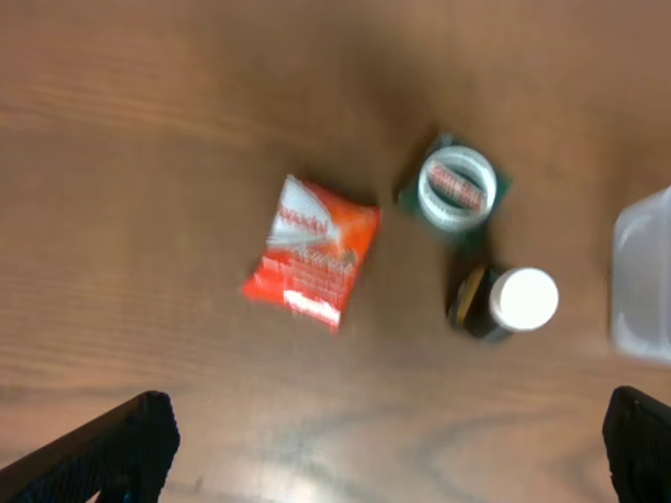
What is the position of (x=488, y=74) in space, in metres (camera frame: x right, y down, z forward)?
(0.124, -0.143, 0.357)

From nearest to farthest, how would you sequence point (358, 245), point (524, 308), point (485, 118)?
1. point (524, 308)
2. point (358, 245)
3. point (485, 118)

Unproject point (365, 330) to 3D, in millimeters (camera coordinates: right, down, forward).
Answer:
(22, 57, 328)

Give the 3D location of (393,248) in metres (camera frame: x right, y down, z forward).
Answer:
(0.044, -0.003, 0.337)

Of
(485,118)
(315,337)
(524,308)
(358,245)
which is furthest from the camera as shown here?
(485,118)

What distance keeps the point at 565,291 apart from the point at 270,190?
0.235 metres

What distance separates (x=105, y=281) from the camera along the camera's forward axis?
33.8 centimetres

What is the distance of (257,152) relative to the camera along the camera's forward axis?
0.351 m

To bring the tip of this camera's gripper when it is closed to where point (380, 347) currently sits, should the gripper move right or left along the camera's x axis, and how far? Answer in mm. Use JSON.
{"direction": "right", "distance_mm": 25}

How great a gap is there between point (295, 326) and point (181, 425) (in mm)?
102

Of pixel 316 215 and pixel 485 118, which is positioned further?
pixel 485 118

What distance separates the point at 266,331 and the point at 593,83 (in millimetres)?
328

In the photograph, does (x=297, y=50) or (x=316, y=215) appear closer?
(x=316, y=215)

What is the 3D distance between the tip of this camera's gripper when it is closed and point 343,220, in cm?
21.9

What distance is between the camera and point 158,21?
1.215 ft

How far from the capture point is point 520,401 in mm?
317

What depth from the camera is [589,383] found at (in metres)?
0.318

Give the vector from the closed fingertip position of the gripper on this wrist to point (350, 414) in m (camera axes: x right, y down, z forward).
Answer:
(0.003, 0.081, 0.225)

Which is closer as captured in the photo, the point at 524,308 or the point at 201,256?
the point at 524,308

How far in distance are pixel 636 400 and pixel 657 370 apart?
0.308 meters

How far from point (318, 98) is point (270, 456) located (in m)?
0.265

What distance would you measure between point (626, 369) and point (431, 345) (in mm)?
149

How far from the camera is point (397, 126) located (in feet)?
1.154

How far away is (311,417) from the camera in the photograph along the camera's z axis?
320mm

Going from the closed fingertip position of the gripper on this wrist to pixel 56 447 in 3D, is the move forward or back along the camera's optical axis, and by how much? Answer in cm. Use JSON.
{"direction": "back", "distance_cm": 2.3}

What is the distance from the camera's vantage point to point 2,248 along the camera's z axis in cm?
34.3

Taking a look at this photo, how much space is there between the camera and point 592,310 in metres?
0.326
